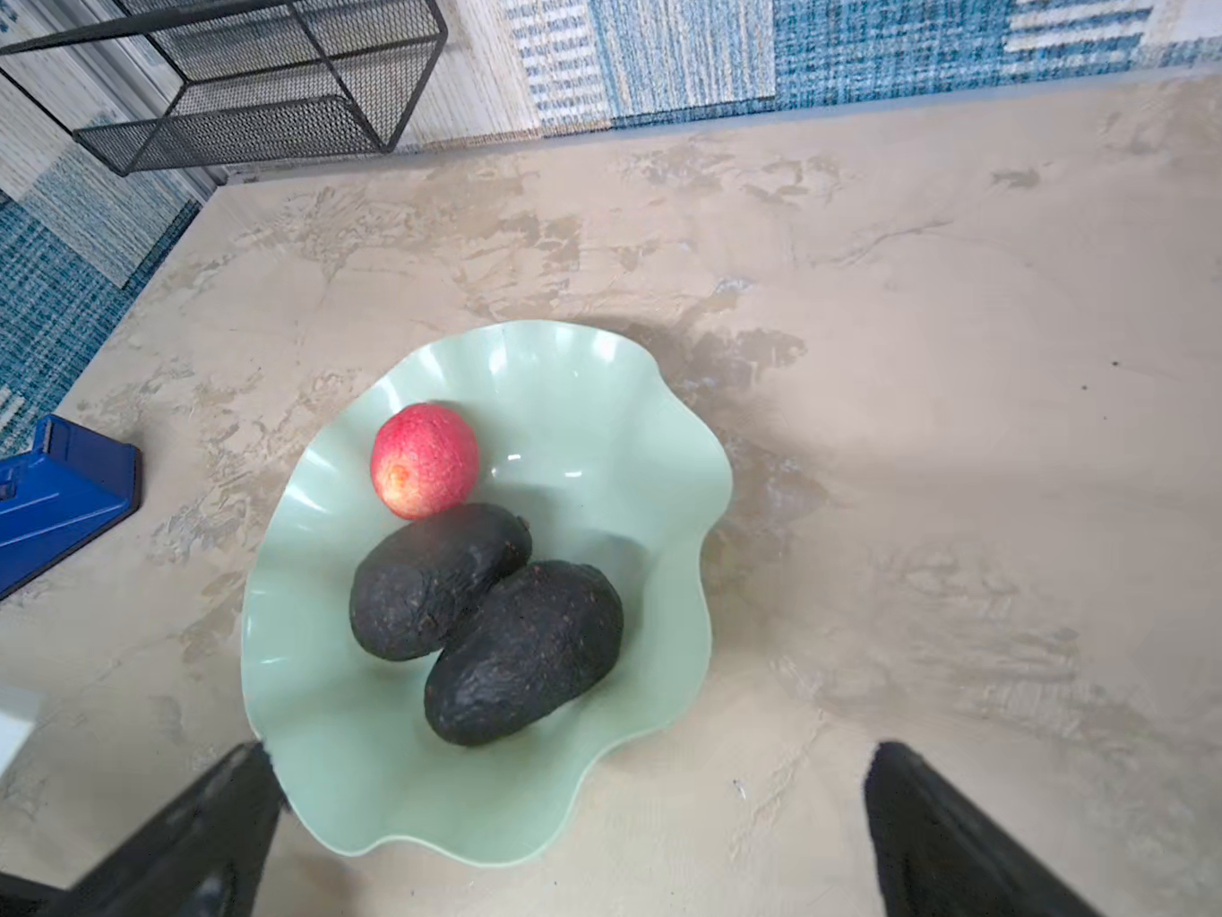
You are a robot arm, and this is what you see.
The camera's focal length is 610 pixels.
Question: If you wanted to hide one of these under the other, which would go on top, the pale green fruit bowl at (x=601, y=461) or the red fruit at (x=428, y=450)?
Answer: The pale green fruit bowl.

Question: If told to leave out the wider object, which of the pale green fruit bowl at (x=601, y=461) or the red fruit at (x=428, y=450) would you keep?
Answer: The red fruit.

